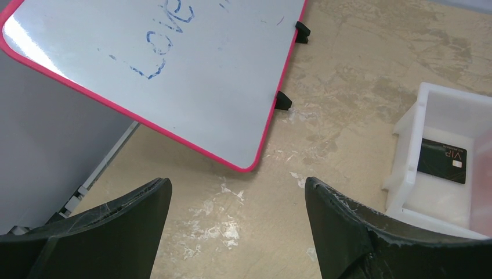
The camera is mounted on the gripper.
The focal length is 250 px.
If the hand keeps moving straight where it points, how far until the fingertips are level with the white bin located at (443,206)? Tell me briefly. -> Still 7 centimeters.
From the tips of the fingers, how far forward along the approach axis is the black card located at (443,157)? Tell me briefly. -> 14 centimeters or so.
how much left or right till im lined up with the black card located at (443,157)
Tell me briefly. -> My estimate is 28 centimeters to the right.
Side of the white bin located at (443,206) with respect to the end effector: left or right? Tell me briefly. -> The white bin located at (443,206)? right.
